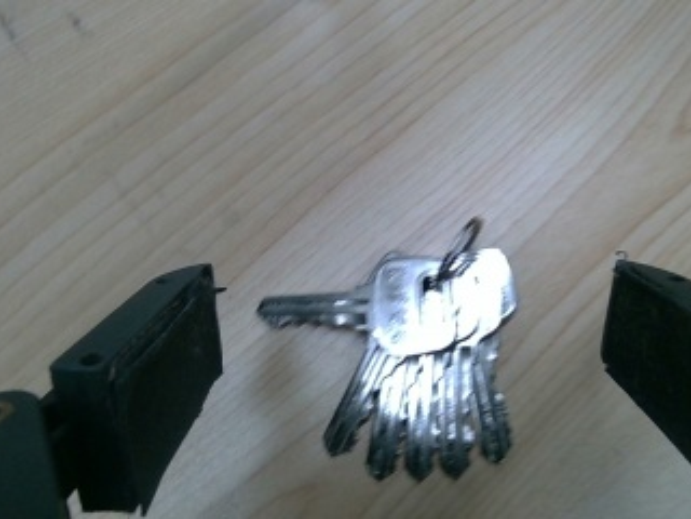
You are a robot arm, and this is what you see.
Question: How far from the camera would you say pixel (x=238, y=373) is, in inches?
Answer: 4.8 in.

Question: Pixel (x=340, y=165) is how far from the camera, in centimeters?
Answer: 14.0 cm.

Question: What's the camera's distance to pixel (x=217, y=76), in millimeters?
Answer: 155 mm.

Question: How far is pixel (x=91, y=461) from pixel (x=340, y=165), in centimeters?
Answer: 9.9 cm.

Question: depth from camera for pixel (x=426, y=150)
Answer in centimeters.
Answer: 13.8 cm.

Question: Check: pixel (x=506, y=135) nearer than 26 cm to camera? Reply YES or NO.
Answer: YES.

